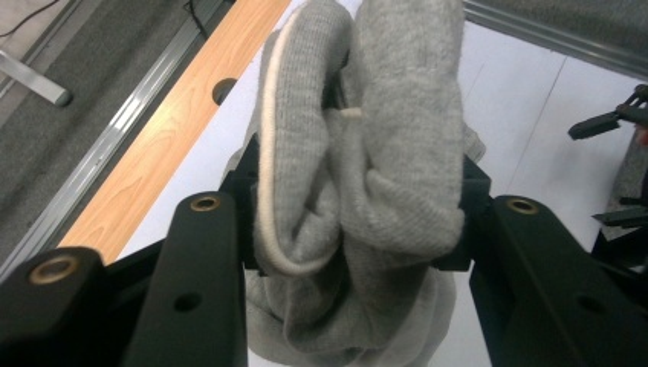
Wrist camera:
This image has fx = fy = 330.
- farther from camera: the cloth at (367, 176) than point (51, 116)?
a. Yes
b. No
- b
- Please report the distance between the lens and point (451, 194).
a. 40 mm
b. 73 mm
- b
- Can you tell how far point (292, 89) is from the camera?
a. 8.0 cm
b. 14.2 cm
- a
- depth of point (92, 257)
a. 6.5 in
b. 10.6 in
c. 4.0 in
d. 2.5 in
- d
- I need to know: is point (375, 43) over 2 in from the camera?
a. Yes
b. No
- a
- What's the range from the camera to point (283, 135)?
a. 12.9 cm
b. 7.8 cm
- b
